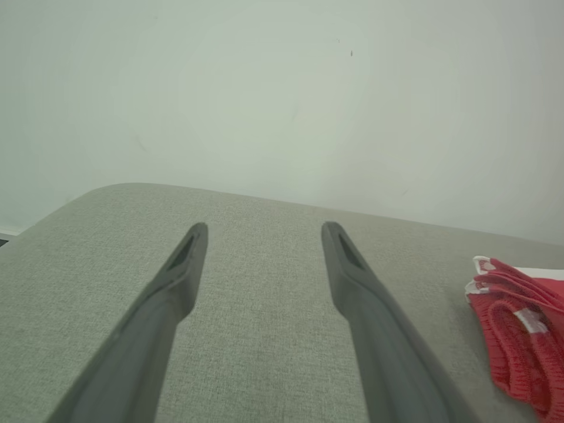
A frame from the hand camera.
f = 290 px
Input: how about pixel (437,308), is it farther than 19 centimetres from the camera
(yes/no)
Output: yes
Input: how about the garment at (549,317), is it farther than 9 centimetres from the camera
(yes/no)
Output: yes
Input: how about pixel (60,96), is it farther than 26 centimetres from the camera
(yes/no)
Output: yes
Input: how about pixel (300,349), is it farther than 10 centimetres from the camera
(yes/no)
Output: yes
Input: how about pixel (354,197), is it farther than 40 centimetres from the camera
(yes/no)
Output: yes
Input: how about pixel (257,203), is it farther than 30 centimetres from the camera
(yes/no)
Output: yes
